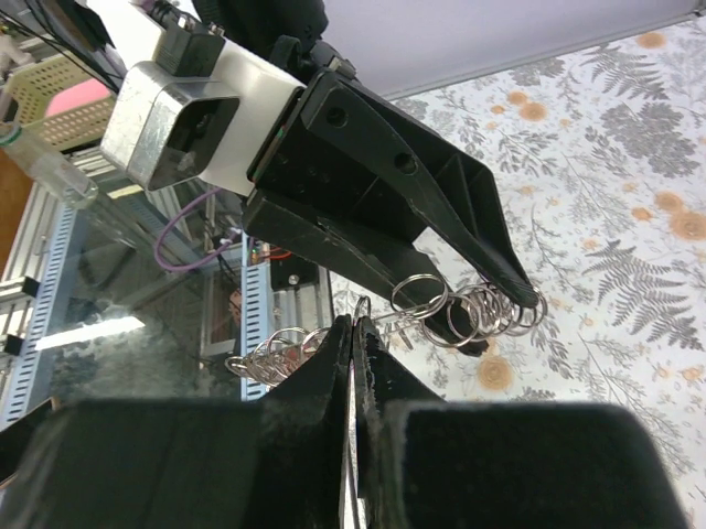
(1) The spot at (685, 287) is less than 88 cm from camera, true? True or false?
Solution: true
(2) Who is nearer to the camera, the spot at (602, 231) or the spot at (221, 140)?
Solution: spot at (221, 140)
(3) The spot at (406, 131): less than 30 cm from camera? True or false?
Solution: true
